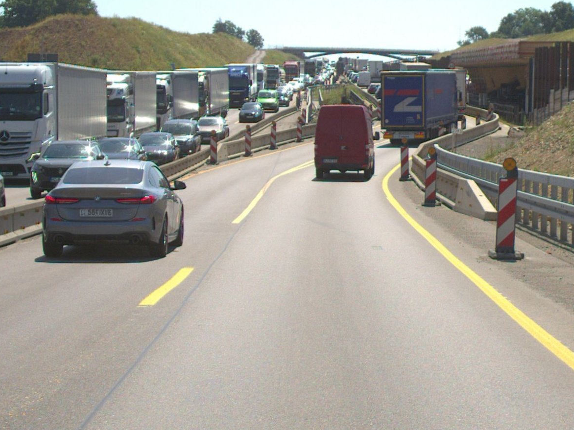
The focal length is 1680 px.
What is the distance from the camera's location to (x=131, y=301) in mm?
17894

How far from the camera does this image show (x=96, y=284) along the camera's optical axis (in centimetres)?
1995

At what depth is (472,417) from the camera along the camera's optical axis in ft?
33.5

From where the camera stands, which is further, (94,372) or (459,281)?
(459,281)

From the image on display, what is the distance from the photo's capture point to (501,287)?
1988cm

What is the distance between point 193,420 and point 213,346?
12.7ft

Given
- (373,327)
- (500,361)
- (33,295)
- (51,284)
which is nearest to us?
(500,361)

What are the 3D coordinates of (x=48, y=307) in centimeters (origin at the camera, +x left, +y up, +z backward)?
(242, -93, -1713)

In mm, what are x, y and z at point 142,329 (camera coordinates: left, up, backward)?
(1296, -1024, -15161)

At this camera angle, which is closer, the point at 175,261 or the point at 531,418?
the point at 531,418

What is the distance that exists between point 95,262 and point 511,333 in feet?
31.8

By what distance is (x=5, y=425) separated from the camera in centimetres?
972

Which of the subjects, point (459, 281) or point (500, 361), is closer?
point (500, 361)

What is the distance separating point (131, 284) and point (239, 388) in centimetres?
876

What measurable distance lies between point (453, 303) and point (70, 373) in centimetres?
679

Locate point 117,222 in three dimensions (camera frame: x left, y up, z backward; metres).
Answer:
(2.31, -0.10, -23.04)

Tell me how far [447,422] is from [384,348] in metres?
3.90

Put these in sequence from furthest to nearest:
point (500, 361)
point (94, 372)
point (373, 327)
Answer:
point (373, 327) → point (500, 361) → point (94, 372)

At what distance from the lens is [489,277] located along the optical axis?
21.4 meters

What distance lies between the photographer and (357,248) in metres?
27.2

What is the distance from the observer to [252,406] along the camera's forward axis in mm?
10623

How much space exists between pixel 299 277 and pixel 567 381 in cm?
932

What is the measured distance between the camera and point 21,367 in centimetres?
1252
